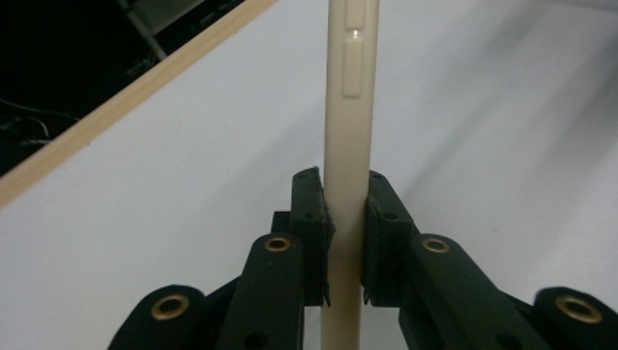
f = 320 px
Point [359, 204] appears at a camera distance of 8.7 centimeters.
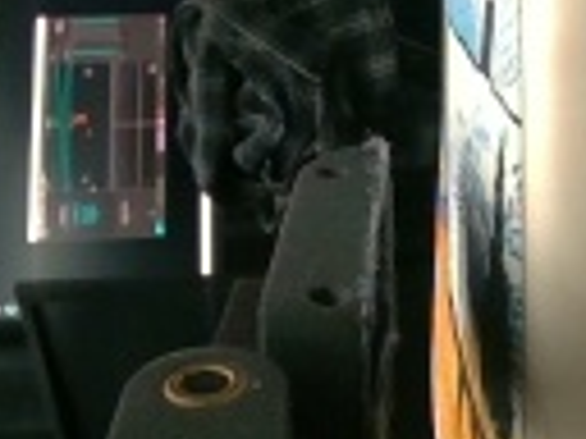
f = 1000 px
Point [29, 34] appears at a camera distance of 167.7 centimeters.
